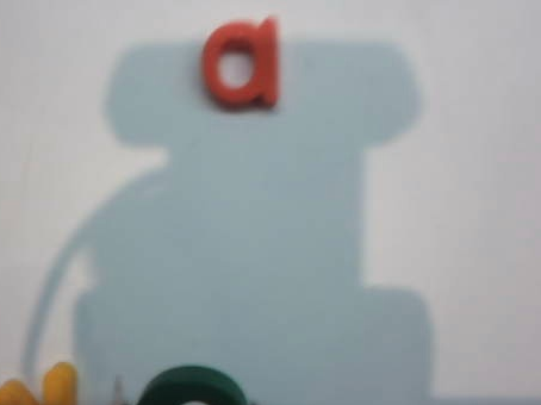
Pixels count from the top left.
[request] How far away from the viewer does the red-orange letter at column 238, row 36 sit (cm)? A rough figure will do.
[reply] around 15 centimetres
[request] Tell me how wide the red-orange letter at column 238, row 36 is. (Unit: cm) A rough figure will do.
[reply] around 2 centimetres
